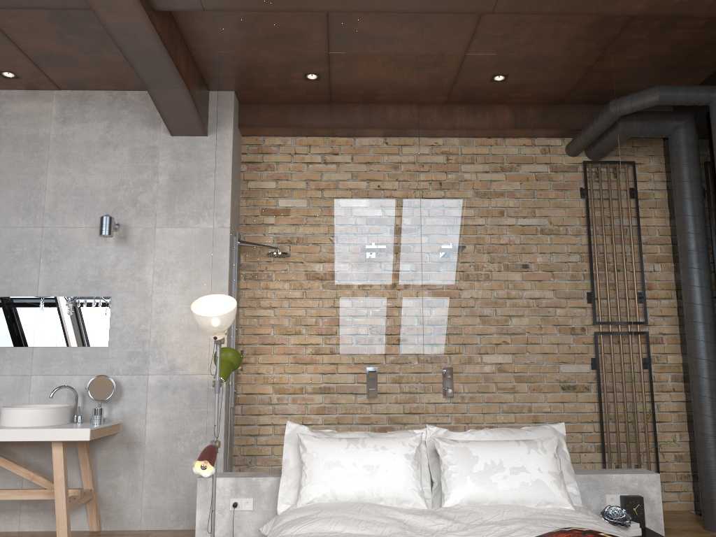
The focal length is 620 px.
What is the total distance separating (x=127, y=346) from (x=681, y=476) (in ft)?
14.8

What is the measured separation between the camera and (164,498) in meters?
4.50

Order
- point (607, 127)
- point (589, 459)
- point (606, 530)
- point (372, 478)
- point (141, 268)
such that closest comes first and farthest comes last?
point (606, 530), point (372, 478), point (589, 459), point (607, 127), point (141, 268)

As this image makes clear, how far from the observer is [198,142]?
4.94 m

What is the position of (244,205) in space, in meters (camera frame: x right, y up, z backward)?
(-0.77, 0.43, -4.22)

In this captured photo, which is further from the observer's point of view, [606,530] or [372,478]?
[372,478]

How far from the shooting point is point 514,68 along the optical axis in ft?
14.5

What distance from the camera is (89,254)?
4.78 m

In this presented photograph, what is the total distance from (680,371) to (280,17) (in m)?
4.21

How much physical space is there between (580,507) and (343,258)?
2070mm

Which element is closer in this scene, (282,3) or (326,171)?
(282,3)

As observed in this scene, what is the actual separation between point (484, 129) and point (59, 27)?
293 centimetres

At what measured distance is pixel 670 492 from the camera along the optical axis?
5021 millimetres

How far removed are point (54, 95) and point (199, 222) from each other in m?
1.58

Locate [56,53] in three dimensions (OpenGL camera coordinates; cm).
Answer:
(-214, 153, -441)

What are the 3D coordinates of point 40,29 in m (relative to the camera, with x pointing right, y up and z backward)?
(-2.10, 1.58, -4.10)

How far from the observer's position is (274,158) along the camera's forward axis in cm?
428

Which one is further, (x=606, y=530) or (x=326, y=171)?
(x=326, y=171)

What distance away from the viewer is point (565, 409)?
13.3 feet

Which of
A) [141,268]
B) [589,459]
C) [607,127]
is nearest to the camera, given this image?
[589,459]

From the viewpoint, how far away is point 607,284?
4197 millimetres

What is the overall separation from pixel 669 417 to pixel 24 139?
5675 mm

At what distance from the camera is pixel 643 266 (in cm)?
530
